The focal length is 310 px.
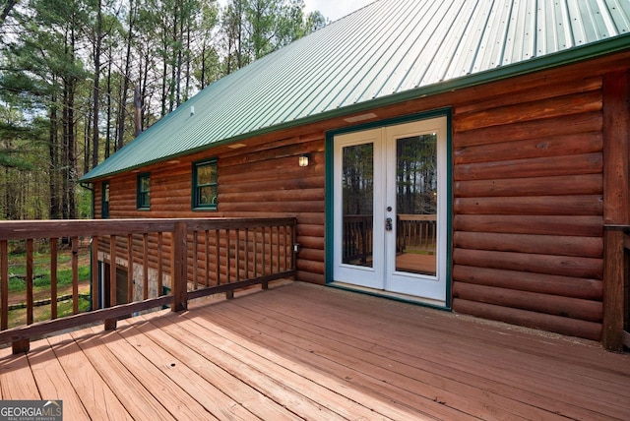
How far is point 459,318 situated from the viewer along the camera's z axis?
2982 millimetres

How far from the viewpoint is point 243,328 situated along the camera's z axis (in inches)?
111

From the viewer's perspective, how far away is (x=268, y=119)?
4.30 m

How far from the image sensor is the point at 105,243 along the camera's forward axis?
10609 millimetres

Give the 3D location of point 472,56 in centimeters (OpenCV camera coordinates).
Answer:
(141, -139, 275)

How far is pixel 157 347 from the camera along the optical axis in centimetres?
240

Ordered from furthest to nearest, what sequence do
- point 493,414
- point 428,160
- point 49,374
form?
point 428,160, point 49,374, point 493,414

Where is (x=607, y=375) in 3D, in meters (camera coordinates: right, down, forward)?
(1.87, 1.05, 1.94)

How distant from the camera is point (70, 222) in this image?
254cm

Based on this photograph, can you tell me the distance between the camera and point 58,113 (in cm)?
1678

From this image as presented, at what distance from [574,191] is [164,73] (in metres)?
20.2

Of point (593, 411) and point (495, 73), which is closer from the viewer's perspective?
point (593, 411)

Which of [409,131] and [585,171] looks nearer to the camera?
[585,171]

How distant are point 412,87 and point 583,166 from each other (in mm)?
1527

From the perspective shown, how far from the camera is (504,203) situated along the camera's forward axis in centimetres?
284

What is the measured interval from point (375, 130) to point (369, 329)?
2312 mm

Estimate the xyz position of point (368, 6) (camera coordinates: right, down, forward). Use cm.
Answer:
(122, -463, 692)

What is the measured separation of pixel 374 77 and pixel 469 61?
106 cm

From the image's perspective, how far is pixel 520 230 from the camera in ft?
9.05

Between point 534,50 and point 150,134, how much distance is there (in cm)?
1122

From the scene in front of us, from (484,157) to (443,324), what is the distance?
1629mm

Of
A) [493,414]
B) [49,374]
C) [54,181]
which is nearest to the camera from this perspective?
[493,414]
